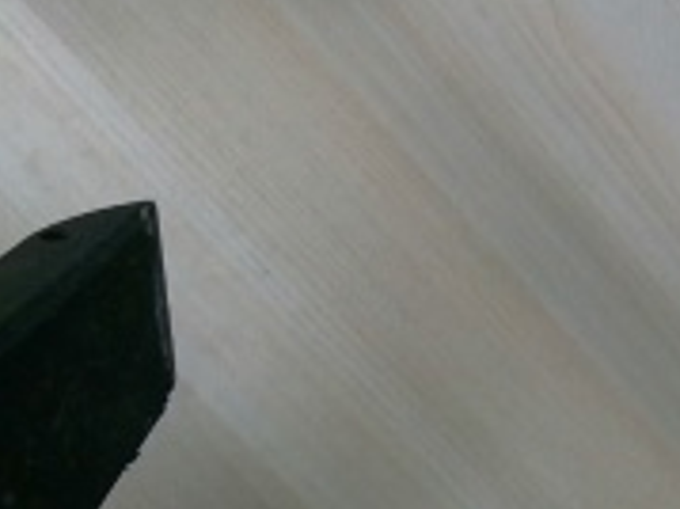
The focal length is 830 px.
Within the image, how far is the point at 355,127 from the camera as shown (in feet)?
0.691

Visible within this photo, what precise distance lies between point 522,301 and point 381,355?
39 millimetres

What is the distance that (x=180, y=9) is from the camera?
0.210m

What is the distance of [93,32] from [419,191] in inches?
3.51

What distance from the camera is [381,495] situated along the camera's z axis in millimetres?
224

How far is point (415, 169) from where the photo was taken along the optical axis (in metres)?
0.211

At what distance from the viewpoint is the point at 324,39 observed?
208 mm

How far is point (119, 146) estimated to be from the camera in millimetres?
216

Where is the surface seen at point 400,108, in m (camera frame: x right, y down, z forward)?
(0.016, -0.037, 0.209)

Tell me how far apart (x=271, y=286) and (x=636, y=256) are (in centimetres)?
9.5

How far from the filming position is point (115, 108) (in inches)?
8.46

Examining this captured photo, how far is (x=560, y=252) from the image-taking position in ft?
0.692

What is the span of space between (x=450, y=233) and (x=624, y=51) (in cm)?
6.6

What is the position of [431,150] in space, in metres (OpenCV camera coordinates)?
(0.024, -0.027, 0.210)

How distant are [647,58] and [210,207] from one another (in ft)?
0.388

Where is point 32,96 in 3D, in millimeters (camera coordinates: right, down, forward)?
(-74, -39, 216)

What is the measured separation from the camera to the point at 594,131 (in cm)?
20.6

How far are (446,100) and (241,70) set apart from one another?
52 millimetres
